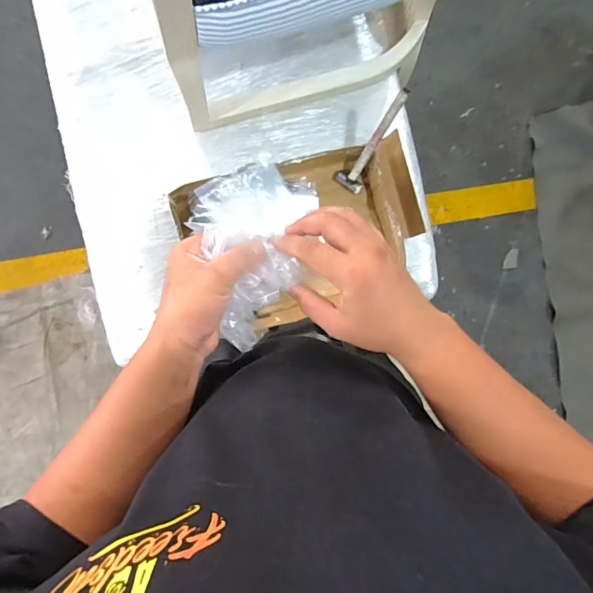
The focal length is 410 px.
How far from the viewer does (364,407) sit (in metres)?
0.343

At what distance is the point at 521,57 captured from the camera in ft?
5.143

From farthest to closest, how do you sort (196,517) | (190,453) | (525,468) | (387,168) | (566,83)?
1. (566,83)
2. (387,168)
3. (525,468)
4. (190,453)
5. (196,517)

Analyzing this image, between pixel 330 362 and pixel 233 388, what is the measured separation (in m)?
0.109

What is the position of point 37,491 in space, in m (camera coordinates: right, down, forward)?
(-0.211, 0.159, 0.335)

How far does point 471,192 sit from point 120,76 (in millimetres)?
1270

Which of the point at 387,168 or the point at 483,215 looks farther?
the point at 483,215

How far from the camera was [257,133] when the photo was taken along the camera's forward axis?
0.711m

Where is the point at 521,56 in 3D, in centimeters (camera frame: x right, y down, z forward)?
(85.9, -91.6, 156.7)

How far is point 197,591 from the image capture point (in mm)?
182

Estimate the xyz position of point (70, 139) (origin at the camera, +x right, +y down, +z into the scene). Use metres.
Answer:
(-0.383, -0.266, 0.694)

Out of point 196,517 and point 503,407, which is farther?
point 503,407

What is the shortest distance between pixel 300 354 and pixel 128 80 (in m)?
0.578

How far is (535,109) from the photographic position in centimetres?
157.5

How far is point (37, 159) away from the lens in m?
1.406

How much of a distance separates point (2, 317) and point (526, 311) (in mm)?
1819

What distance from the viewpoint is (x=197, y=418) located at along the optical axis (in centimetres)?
35.1

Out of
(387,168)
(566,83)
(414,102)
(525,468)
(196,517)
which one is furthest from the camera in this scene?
(566,83)

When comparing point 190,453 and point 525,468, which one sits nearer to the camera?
point 190,453

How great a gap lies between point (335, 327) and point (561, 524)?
0.237m

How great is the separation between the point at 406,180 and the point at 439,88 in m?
1.039

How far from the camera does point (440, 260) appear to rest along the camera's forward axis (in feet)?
4.870

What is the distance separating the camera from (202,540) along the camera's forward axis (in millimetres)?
205
